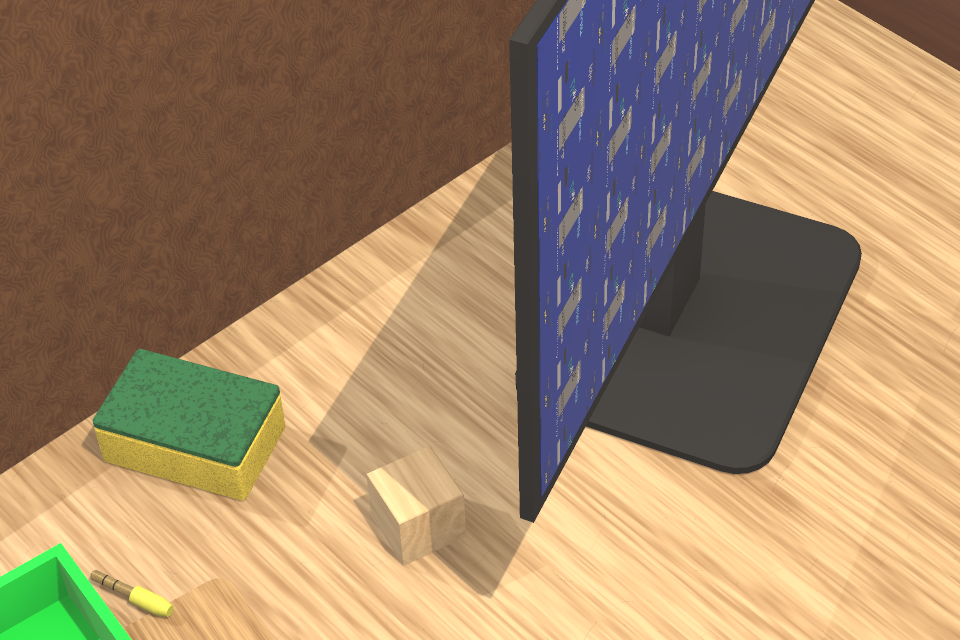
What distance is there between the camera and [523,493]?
101.7cm

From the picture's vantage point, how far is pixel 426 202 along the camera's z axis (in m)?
1.352

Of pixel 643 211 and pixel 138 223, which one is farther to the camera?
pixel 138 223

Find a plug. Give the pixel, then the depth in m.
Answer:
(135,594), 1.127 m

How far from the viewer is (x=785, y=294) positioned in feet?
4.172

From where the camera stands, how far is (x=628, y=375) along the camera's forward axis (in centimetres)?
122.9

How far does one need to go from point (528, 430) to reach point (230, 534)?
0.268m

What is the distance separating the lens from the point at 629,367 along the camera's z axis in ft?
4.048

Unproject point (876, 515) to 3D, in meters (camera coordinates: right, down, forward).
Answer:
(0.234, 0.115, 1.164)

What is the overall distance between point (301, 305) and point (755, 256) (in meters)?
0.300

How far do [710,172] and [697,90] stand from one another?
0.330 ft

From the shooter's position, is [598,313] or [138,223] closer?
[598,313]

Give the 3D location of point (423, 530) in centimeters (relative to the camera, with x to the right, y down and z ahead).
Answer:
(-3.3, 12.1, 113.5)

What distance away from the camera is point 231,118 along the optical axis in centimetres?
157.0

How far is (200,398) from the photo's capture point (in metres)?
1.188

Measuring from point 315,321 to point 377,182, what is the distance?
0.487 metres

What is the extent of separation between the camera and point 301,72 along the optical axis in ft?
5.244

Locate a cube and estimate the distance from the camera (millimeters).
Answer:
[416, 505], 1127 millimeters
